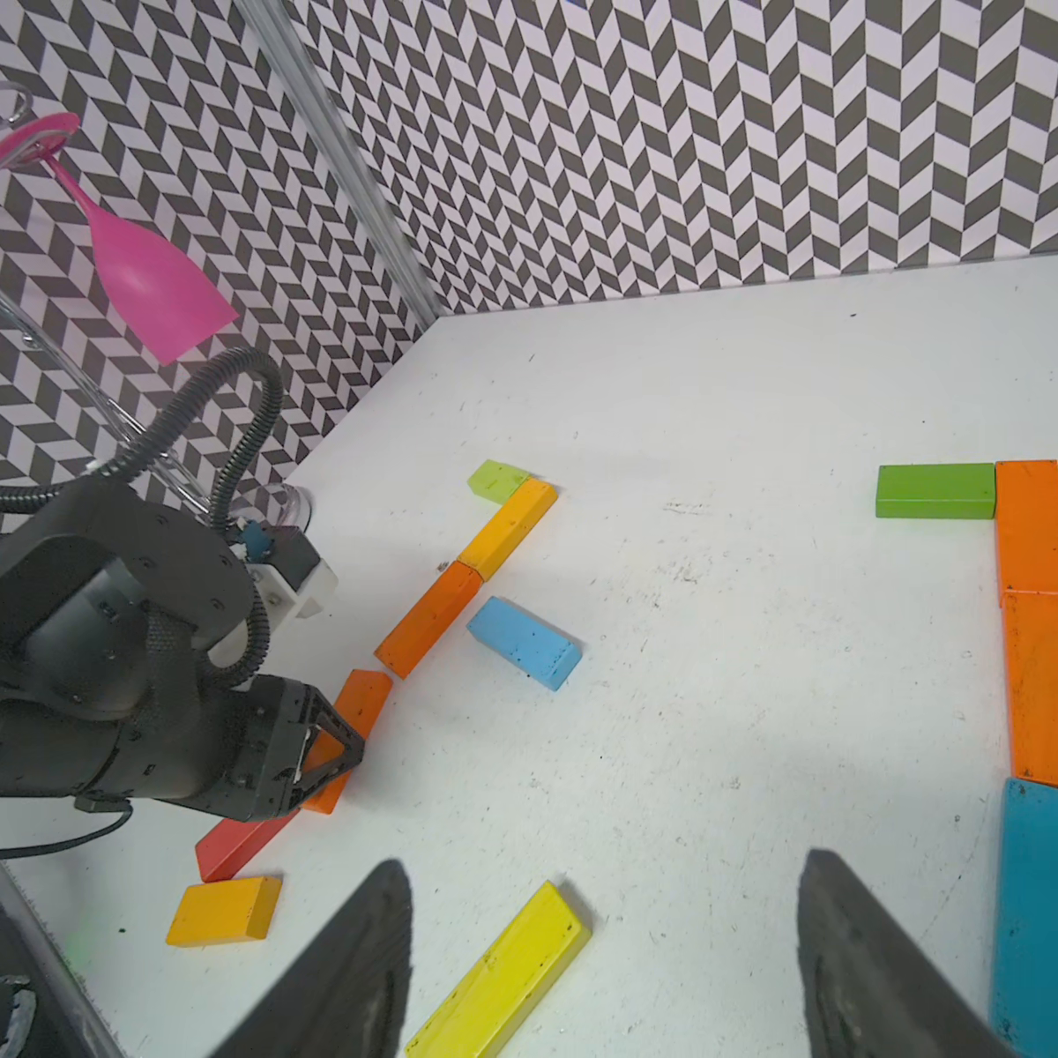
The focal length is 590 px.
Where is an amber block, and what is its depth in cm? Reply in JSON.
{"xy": [508, 527], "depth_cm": 45.7}
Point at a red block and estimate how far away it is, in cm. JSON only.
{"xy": [241, 843], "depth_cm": 35.8}
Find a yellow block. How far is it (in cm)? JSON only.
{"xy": [508, 971], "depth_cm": 26.2}
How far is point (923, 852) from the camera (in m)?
0.245
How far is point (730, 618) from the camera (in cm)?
34.9
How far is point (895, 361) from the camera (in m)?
0.441
